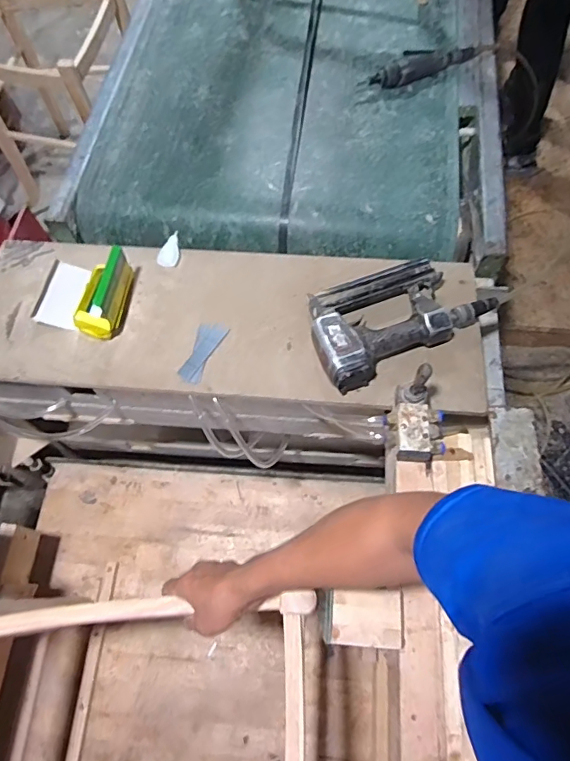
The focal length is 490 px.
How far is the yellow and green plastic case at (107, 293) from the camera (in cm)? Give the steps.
Edge pixels: (120, 246), (84, 335)
True size across the line of sight ≈ 15.1 cm
Size in pixels = √((120 - 84)² + (335 - 246)²) = 96 px
Depth = focal length · true size / size in pixels = 490 · 15.1 / 96 = 77.1 cm
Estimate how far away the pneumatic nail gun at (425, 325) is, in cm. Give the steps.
Edge pixels: (335, 387), (500, 297)
True size across the line of sight ≈ 28.7 cm
Size in pixels = √((500 - 335)² + (387 - 297)²) = 188 px
Depth = focal length · true size / size in pixels = 490 · 28.7 / 188 = 74.8 cm
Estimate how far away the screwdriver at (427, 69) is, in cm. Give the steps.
Edge pixels: (368, 85), (475, 47)
True size across the line of sight ≈ 27.1 cm
Size in pixels = √((475 - 368)² + (85 - 47)²) = 114 px
Depth = focal length · true size / size in pixels = 490 · 27.1 / 114 = 116.5 cm
